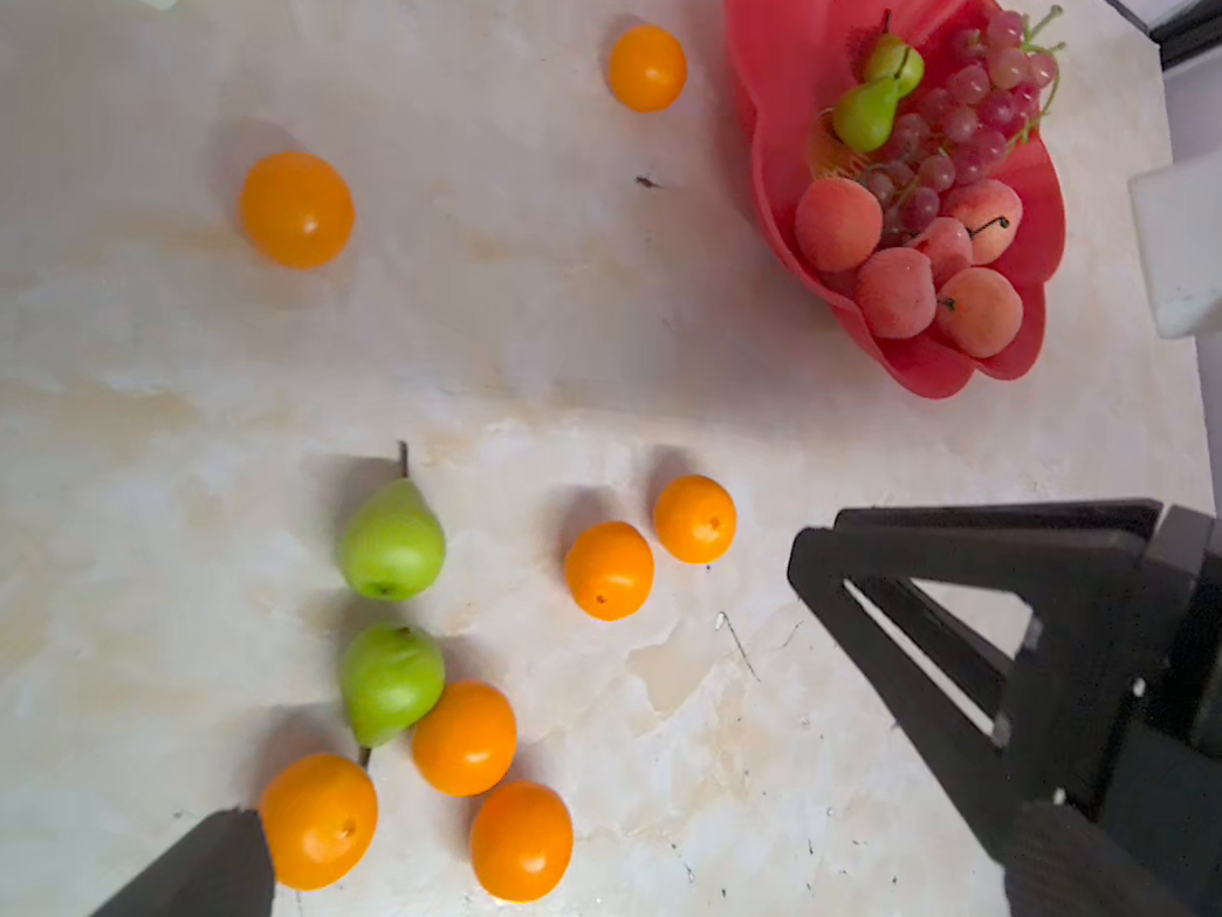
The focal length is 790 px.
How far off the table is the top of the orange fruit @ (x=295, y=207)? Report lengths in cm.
2.8

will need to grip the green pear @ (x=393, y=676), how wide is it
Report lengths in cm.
2.9

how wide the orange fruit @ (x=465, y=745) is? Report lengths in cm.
3.0

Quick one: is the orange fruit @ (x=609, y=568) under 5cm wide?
yes

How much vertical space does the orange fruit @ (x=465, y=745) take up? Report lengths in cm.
2.8

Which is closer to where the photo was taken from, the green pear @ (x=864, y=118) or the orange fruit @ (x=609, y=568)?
orange fruit

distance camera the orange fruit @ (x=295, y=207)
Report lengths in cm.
23.1

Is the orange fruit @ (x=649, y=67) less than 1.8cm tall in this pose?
no

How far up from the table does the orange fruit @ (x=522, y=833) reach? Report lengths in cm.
2.9

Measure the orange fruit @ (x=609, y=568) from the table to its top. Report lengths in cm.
2.9

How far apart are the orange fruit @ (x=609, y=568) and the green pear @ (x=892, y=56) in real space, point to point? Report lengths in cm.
30.5

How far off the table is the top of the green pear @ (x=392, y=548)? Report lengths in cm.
2.8

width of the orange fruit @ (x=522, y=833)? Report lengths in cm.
3.2

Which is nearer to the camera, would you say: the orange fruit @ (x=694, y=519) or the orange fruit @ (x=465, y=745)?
orange fruit @ (x=465, y=745)

